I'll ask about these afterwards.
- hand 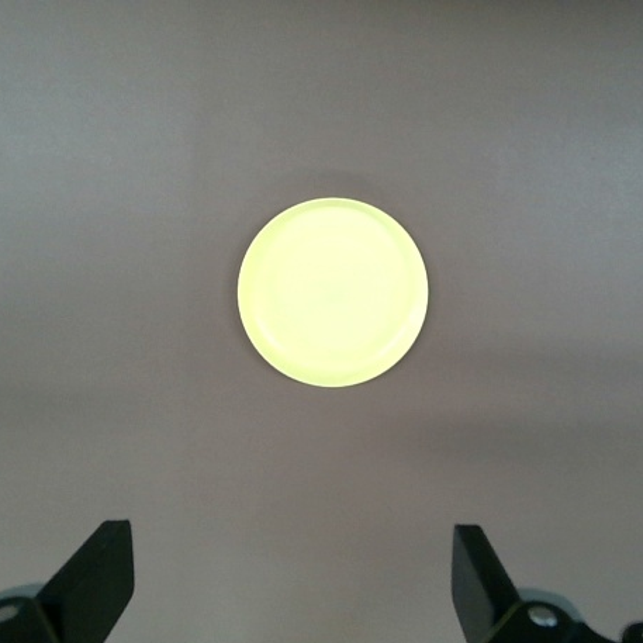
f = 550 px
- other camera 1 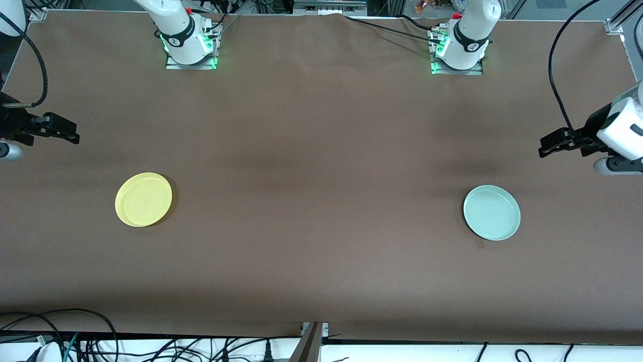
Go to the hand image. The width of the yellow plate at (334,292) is 187 mm.
